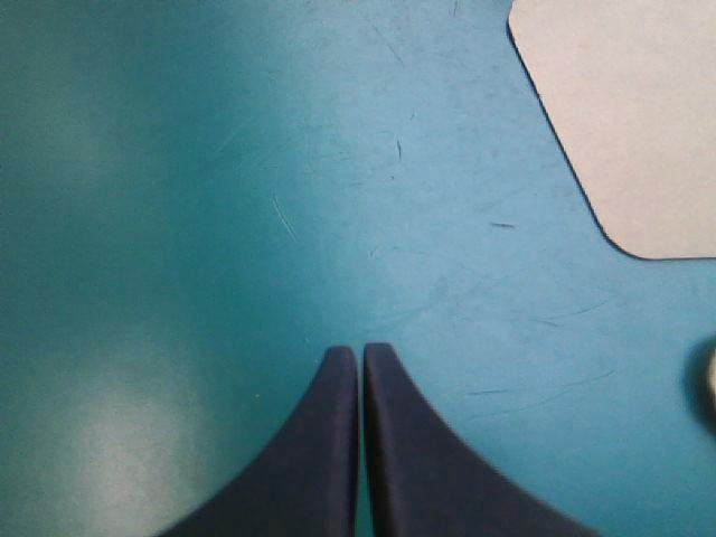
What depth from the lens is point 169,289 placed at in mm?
207

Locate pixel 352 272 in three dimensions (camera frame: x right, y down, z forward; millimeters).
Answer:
(0, 12, 208)

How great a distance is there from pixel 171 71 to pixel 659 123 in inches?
7.73

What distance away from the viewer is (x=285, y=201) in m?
0.214

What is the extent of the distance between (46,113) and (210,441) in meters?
0.144

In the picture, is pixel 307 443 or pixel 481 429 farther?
pixel 481 429

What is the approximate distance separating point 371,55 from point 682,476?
0.633 feet

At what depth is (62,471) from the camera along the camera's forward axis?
19.3cm

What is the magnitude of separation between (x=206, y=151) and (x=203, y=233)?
33mm

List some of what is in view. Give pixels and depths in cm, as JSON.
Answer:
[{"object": "teal-green cover", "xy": [200, 201], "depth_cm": 21.5}]

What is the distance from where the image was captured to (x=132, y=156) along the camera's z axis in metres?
0.219

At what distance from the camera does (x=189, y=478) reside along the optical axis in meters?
0.192

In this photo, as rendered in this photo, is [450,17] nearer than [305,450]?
No

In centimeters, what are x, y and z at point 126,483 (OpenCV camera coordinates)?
(-7.8, 8.4, 19.2)

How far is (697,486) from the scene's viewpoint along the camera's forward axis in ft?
0.628

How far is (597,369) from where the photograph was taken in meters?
0.200

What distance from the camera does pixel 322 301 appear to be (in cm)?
20.6

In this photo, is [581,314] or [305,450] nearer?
[305,450]
